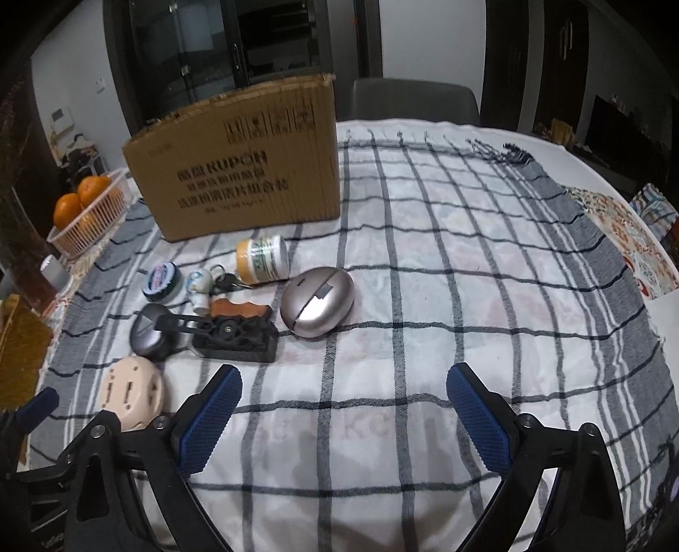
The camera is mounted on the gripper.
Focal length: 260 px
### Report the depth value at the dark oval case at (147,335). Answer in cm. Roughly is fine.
~17 cm

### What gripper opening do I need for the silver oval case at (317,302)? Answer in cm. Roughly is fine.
~6 cm

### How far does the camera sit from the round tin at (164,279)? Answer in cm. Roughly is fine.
~22 cm

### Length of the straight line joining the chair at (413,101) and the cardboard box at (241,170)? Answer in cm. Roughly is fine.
~57 cm

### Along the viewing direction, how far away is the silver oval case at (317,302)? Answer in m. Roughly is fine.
~0.18 m

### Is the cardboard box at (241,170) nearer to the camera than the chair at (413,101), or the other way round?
the cardboard box

